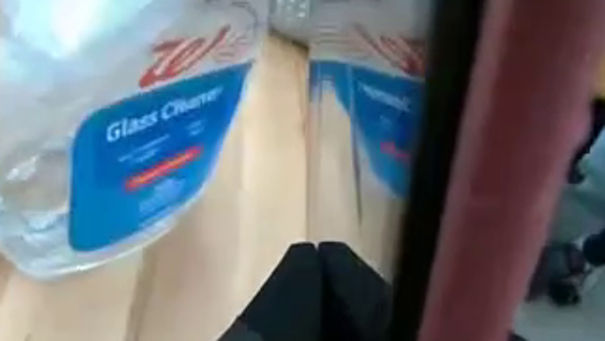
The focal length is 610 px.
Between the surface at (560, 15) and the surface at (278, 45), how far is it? About 45.1 centimetres
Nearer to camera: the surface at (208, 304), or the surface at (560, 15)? The surface at (560, 15)
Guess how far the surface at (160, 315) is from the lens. About 26.4 centimetres
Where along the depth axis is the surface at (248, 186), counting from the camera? About 34.8 centimetres
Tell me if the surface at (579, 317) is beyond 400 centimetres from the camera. No
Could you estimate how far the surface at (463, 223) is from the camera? About 4.8 centimetres
